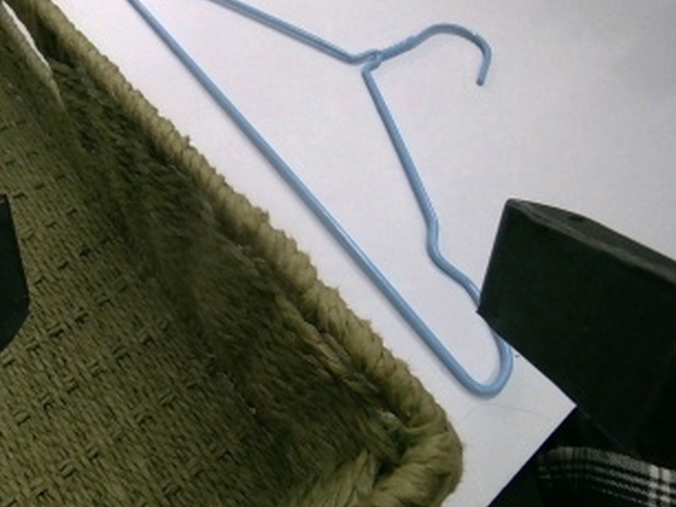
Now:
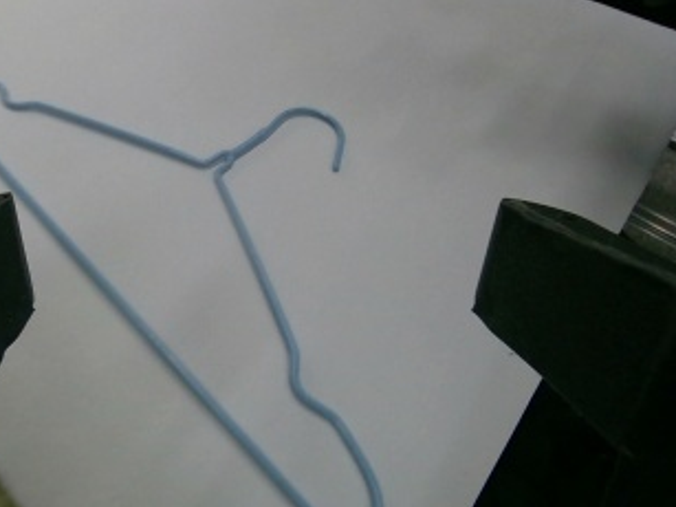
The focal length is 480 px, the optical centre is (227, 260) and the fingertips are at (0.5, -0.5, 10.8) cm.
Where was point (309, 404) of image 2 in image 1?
[445, 269]
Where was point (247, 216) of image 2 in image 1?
[392, 108]
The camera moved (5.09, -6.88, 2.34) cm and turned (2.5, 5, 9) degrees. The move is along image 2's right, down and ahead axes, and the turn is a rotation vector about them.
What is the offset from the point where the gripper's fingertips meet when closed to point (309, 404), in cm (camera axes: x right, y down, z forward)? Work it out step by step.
Same point in image 1: (445, 269)
Lens distortion: small
Without the rotation = (445, 269) rotated by (-2.5, -5, -9) degrees = (397, 259)
Parallax in y = 259 - 404 = -145 px
Pixels from centre = 259 - 260 = -1 px
Depth = (focal length × move down - pixels from centre × move ahead) / parallax = (480 × (-6.88) - (-1) × 2.34) / (-145) = (-3302.4 - (-2.34)) / (-145) = -3300.06 / (-145) = 22.8 cm
Right of the camera = (x - centre x) × depth / focal length = (309 - 227) × 22.8 / 480 = 3.9 cm
Down from the camera = (y - centre y) × depth / focal length = (404 - 260) × 22.8 / 480 = 6.8 cm
From the fingertips = (right, down, depth) - fingertips = (3.9, 6.8, 22.8) - (0.5, -0.5, 10.8) = (3.4, 7.3, 12.0) cm
Is that point where the fingertips would close? no
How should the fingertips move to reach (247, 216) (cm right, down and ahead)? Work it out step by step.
Same point in image 1: (392, 108)
Lens distortion: small
Without the rotation = (392, 108) rotated by (-2.5, -5, -9) degrees = (322, 114)
Parallax in y = 114 - 216 = -102 px
Pixels from centre = 114 - 260 = -146 px
Depth = (focal length × move down - pixels from centre × move ahead) / parallax = (480 × (-6.88) - (-146) × 2.34) / (-102) = (-3302.4 - (-341.64)) / (-102) = -2960.76 / (-102) = 29.0 cm
Right of the camera = (x - centre x) × depth / focal length = (247 - 227) × 29.0 / 480 = 1.2 cm
Down from the camera = (y - centre y) × depth / focal length = (216 - 260) × 29.0 / 480 = -2.7 cm
From the fingertips = (right, down, depth) - fingertips = (1.2, -2.7, 29.0) - (0.5, -0.5, 10.8) = (0.7, -2.2, 18.2) cm
Is that point where the fingertips would close? no
